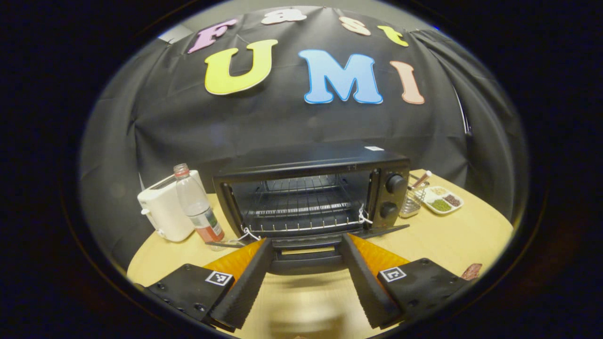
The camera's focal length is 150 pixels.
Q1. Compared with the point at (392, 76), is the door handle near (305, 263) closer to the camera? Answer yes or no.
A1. Yes.

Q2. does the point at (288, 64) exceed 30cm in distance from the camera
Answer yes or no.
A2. Yes.

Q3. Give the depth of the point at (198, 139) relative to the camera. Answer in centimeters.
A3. I'd say 51.4cm.

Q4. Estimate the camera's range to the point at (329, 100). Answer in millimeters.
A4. 521mm or so.

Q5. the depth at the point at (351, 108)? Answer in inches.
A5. That's 21.1in.

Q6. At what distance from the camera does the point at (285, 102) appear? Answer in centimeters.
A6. 51.3cm from the camera.

